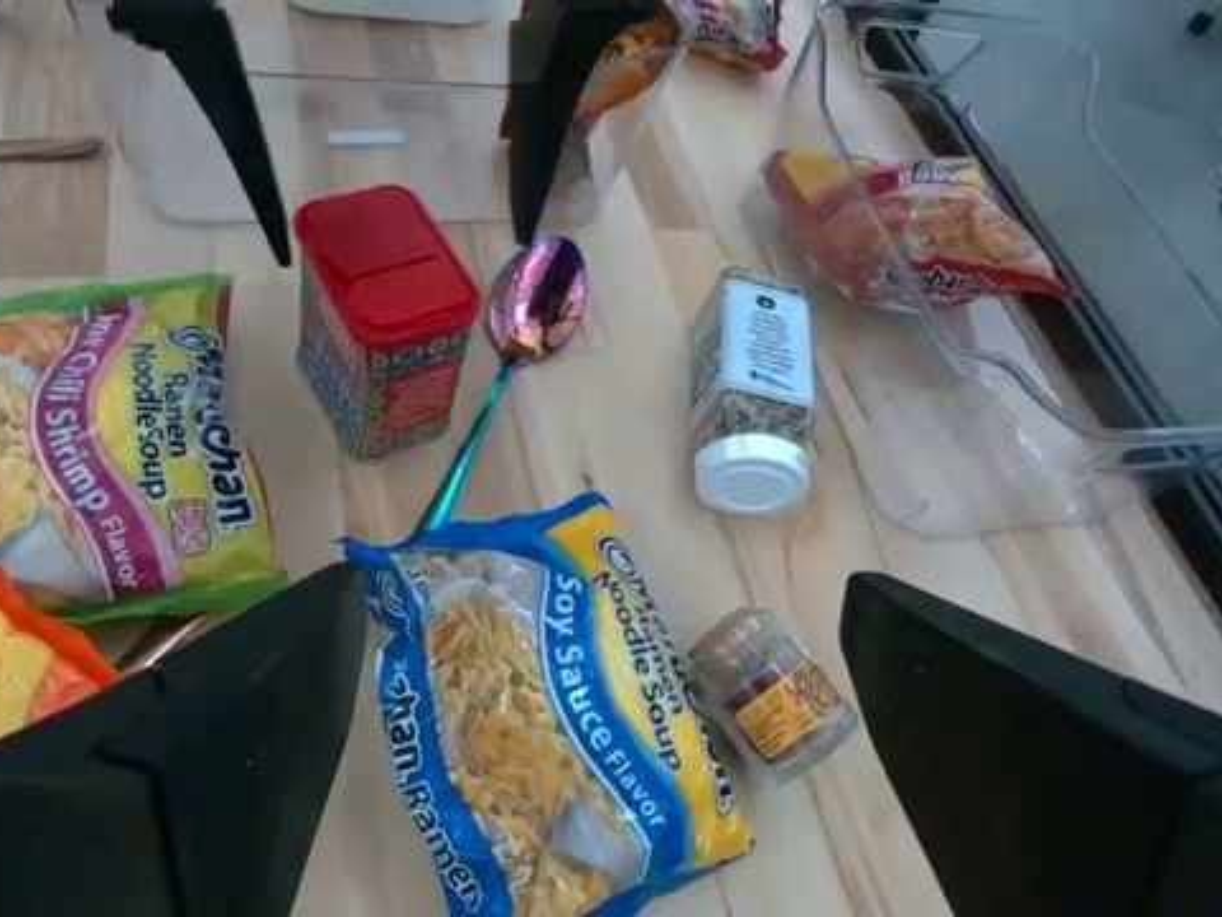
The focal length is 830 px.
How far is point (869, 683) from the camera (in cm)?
9.9
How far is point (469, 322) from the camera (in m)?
0.28
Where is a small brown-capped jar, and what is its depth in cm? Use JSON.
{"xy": [782, 714], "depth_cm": 27.7}
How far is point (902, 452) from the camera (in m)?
0.40
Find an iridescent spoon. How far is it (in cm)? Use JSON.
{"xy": [540, 289], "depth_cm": 36.9}
